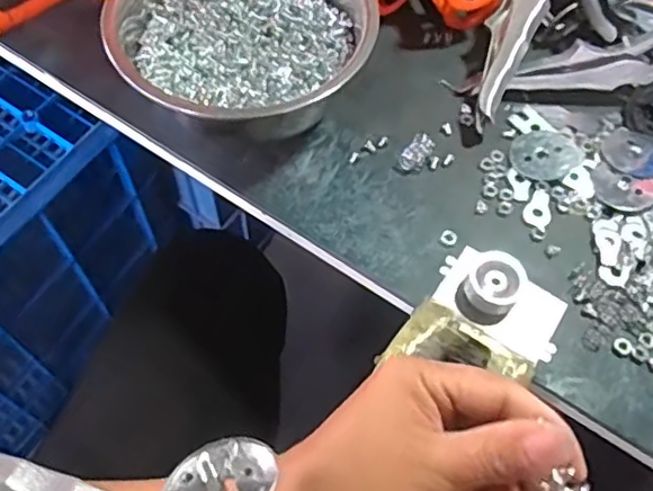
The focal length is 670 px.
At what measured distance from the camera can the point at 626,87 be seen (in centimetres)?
51.1

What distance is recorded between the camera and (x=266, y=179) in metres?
0.48

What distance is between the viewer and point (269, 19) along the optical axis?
503 mm

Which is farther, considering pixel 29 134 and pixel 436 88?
pixel 29 134

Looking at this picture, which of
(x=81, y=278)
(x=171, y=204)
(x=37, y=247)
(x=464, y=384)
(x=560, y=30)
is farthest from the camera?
(x=171, y=204)

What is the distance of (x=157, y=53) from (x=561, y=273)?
0.32 metres

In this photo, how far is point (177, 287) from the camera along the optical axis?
626 mm

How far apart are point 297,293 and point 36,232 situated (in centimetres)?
49.2

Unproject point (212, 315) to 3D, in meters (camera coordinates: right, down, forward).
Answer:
(-0.112, 0.068, 0.648)

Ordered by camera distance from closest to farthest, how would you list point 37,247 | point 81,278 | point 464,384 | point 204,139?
point 464,384
point 204,139
point 37,247
point 81,278

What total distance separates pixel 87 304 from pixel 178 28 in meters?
0.49

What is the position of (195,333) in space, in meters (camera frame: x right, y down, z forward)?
(-0.128, 0.085, 0.645)

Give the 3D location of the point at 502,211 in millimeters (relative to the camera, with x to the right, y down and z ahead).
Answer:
(123, -24, 469)

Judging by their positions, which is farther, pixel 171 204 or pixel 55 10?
pixel 171 204

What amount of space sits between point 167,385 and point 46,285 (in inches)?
9.52

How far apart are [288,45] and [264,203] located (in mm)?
126

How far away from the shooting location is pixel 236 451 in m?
0.26

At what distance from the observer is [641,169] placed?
0.48 m

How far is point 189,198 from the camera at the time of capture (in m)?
0.93

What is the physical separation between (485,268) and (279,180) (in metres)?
0.15

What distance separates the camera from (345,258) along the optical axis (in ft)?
1.47

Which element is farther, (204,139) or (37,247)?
(37,247)

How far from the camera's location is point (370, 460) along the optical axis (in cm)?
26.9
